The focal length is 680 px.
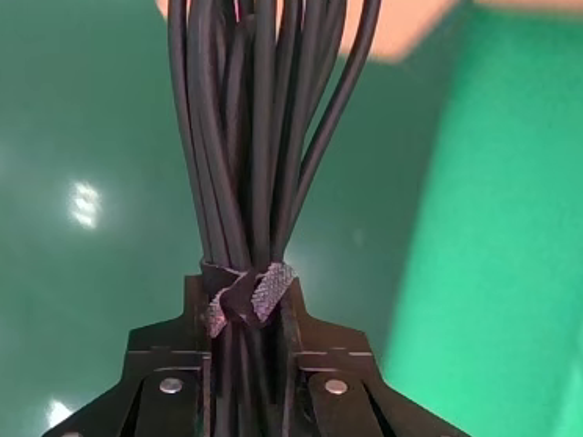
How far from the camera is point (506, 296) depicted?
1.371ft

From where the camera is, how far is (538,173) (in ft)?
1.356

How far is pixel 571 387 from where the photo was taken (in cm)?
39.3

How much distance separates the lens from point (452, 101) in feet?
1.422

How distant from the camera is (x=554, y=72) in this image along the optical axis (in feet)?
1.331

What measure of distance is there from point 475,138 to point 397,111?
0.052 meters

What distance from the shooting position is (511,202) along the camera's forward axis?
1.382 feet

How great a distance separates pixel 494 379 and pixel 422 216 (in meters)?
0.109

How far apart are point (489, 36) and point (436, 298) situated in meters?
0.158

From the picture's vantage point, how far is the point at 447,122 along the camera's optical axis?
43.6 centimetres

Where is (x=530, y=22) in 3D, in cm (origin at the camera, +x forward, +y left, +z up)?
(40.9, -13.0, 10.7)

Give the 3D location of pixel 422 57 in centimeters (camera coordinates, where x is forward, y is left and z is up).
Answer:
(44.0, -7.7, 9.7)

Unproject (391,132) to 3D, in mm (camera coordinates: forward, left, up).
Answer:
(456, -62, 54)

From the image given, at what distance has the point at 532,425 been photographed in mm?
404

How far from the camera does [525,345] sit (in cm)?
40.7
